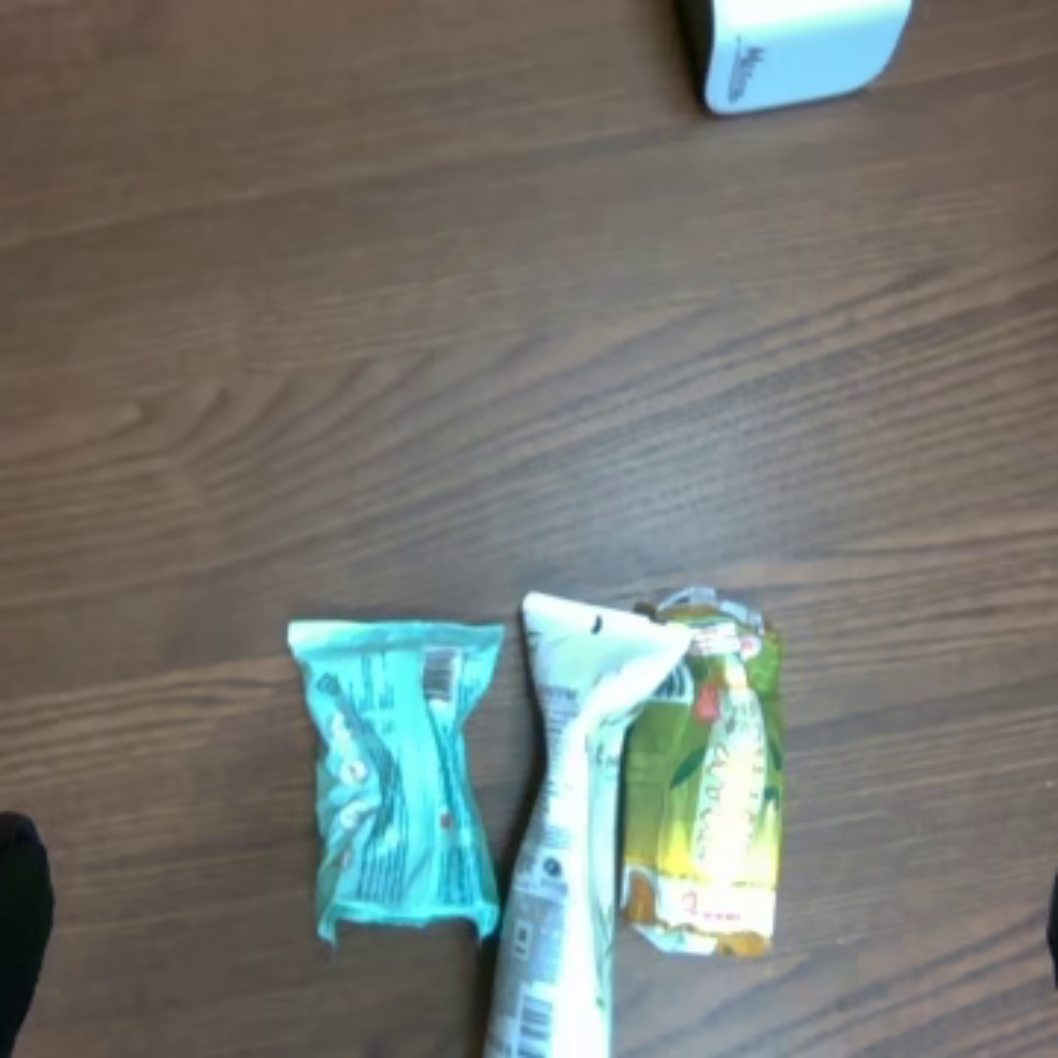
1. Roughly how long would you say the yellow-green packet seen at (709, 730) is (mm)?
About 138 mm
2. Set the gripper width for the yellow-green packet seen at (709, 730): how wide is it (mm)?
About 61 mm
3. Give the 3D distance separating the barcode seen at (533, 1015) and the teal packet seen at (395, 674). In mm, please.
About 135 mm
